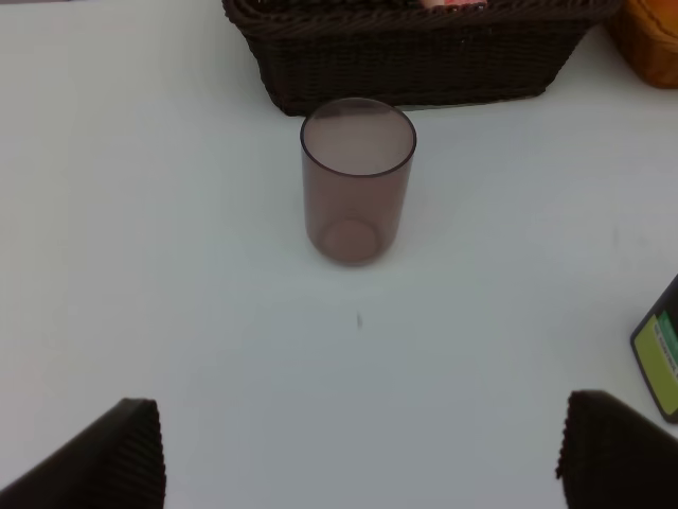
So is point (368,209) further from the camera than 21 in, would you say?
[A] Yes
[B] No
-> B
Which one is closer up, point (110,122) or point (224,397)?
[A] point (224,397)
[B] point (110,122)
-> A
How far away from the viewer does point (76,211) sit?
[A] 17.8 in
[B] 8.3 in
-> A
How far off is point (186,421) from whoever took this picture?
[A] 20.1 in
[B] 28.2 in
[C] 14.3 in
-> C
